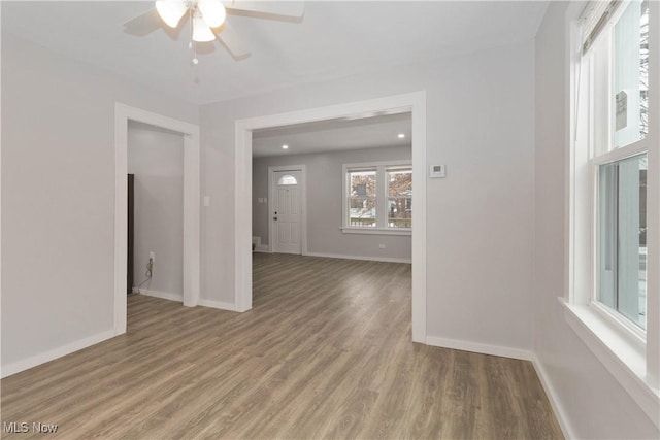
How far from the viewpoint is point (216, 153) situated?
3576 millimetres

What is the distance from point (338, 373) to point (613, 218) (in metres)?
1.80

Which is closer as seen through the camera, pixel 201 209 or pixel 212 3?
pixel 212 3

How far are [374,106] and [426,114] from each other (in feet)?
1.53

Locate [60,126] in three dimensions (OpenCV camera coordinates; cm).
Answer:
(-213, -74, 242)

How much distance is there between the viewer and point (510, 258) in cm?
235

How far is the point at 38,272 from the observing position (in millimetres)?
2299

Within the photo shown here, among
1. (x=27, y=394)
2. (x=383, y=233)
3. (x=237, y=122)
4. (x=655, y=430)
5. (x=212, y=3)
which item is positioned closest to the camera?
(x=655, y=430)

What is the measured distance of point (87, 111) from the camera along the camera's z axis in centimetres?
259

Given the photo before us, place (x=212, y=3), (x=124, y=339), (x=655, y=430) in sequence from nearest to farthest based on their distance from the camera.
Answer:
(x=655, y=430), (x=212, y=3), (x=124, y=339)

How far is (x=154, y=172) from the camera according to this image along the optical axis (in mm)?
4051

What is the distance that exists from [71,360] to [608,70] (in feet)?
12.4

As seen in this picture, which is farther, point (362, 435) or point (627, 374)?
point (362, 435)

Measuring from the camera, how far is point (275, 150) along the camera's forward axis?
709 centimetres

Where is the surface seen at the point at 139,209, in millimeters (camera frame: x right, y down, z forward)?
(-2593, -141, 4176)

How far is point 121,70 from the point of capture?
9.07 feet

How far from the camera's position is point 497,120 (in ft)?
7.79

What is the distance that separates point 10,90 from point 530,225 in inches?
152

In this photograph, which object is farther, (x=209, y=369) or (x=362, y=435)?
(x=209, y=369)

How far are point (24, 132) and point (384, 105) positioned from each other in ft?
9.08

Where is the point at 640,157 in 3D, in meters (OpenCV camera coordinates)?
(1.12, -0.23, 1.10)

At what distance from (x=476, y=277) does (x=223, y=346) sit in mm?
2165

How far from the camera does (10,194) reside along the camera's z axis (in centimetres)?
214
